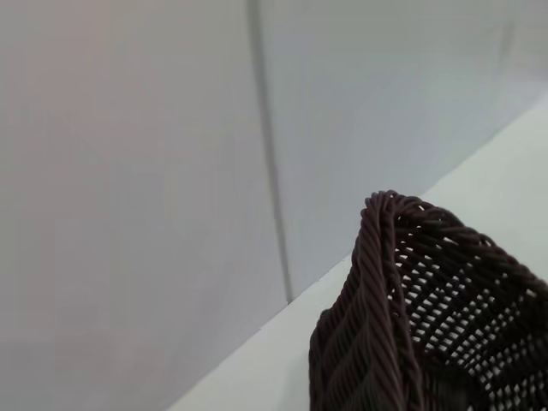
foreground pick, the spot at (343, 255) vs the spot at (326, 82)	The spot at (326, 82)
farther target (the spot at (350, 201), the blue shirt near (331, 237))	No blue shirt in view
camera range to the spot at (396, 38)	19.3 in
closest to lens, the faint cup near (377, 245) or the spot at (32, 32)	Not visible
